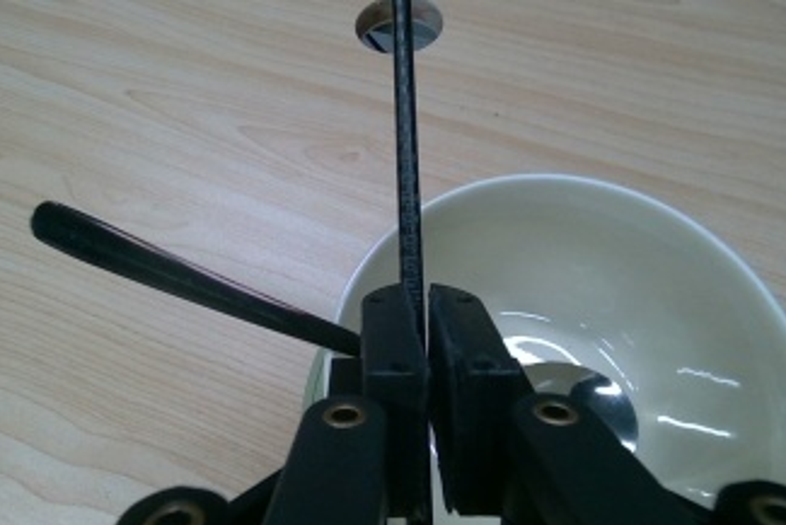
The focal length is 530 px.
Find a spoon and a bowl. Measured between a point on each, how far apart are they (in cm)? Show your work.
Spoon: pixel (569, 381), depth ~ 17.3 cm
Bowl: pixel (615, 291), depth ~ 17.4 cm
Gap across the image ~ 3.3 cm
Depth gap = 17.4 - 17.3 = 0.1 cm
Total distance = sqrt(gap across the image**2 + depth gap**2) = sqrt(3.3**2 + 0.1**2) = 3.3 cm
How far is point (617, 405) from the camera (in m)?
0.171
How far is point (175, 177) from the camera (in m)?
0.261
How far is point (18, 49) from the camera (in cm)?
31.4
